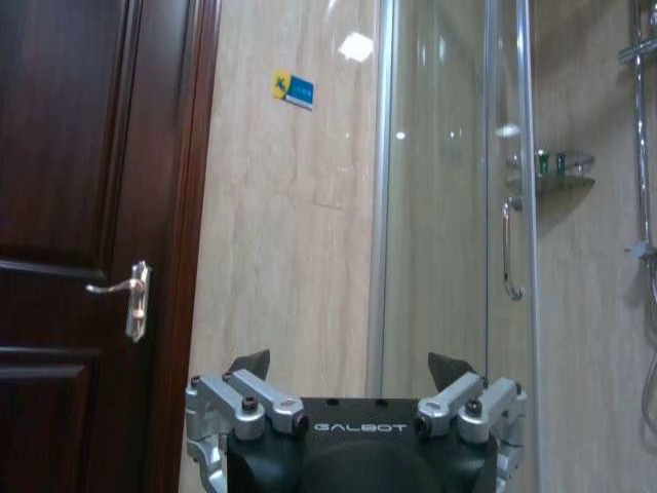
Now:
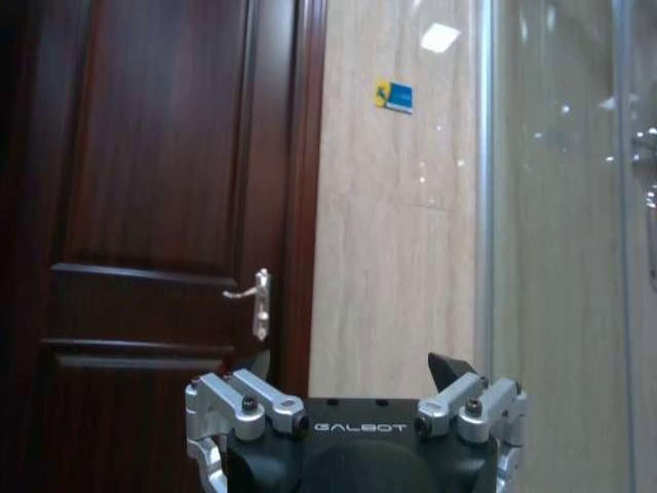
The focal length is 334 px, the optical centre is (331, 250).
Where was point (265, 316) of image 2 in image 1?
[141, 314]
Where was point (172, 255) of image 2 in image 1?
[18, 239]
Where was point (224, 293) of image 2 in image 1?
[88, 287]
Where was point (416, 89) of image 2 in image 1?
[317, 86]
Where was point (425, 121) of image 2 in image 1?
[326, 120]
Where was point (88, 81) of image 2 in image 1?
out of view
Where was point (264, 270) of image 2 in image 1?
[142, 262]
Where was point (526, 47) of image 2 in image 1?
[424, 66]
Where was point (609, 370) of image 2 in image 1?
[472, 366]
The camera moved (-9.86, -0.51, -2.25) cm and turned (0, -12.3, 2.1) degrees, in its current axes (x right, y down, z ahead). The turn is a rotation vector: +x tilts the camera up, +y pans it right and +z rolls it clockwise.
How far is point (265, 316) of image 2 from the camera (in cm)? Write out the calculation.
In image 1: (141, 314)
Lens distortion: small, but non-square pixels can throw off triangulation
Depth ≈ 93.5 cm
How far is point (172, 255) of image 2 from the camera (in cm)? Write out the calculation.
In image 1: (18, 239)
Lens distortion: small
With the camera's turn undone = (18, 239) rotated by (0, 12.3, -2.1) degrees = (131, 249)
Shift in x = 131 − 172 = -41 px
Pixels from centre = 131 − 331 = -200 px
Depth = (focal length × move right − pixels from centre × move ahead) / shift = (334 × (-9.86) − (-200) × (-2.25)) / (-41) = (-3293.24 − 450) / (-41) = -3743.24 / (-41) = 91.3 cm
